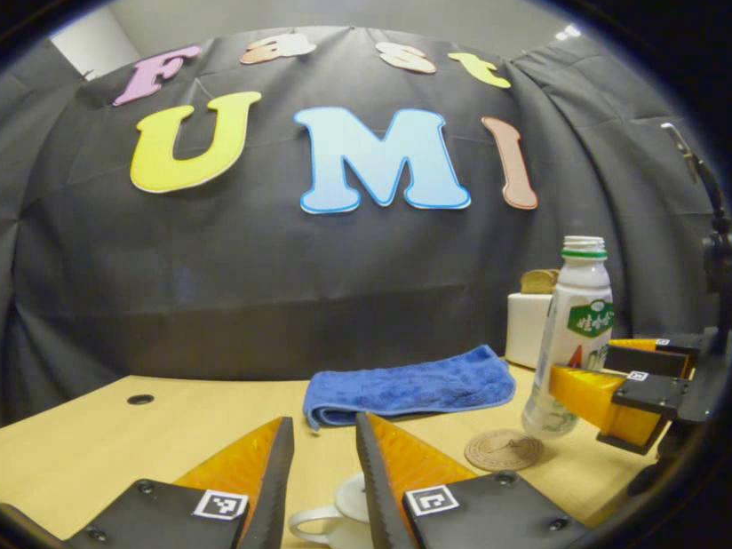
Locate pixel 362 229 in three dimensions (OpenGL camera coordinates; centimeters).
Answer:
(-0.8, 12.0, -67.1)

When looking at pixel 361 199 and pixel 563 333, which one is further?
pixel 361 199

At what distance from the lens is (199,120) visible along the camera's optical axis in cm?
62.5

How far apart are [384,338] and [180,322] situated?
50.4 centimetres

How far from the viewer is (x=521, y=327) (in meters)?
0.590

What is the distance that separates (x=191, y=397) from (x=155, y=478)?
32.3 cm

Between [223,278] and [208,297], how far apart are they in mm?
64

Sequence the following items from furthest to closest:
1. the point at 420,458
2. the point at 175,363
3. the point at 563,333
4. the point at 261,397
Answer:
1. the point at 175,363
2. the point at 261,397
3. the point at 563,333
4. the point at 420,458

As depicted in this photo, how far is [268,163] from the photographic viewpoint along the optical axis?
2.119 feet

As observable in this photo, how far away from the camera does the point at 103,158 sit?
1.693 ft

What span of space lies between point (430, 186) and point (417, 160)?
87 millimetres

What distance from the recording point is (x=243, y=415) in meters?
0.411

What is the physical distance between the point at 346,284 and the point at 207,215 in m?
0.390

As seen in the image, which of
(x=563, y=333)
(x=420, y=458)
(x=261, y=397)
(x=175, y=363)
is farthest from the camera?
(x=175, y=363)

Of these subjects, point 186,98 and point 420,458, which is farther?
point 186,98

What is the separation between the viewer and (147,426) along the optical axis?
300 mm

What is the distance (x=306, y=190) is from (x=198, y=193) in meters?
0.277

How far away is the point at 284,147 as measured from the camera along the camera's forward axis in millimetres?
656

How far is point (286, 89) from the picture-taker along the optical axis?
0.675 metres

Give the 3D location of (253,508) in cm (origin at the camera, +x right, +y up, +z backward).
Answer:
(-2.8, -7.6, -5.0)

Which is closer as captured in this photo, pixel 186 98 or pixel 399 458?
pixel 399 458

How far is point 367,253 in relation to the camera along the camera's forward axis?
0.671m

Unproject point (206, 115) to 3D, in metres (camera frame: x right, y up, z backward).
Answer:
(-0.439, 0.554, -0.630)
